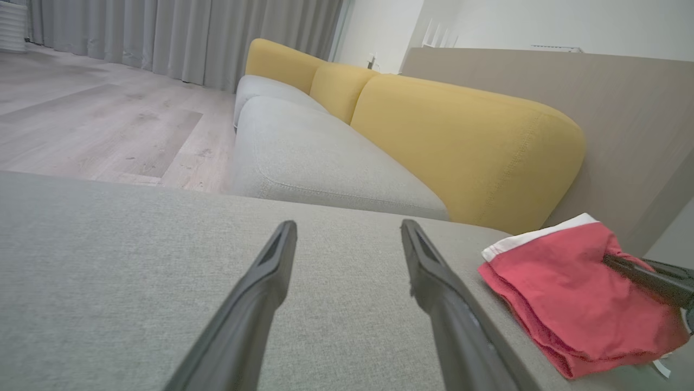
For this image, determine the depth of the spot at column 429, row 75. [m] 1.506 metres.
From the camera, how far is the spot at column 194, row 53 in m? Around 2.824 metres.
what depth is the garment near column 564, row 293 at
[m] I'd say 0.277 metres.
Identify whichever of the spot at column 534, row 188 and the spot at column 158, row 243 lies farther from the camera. It would be the spot at column 534, row 188.
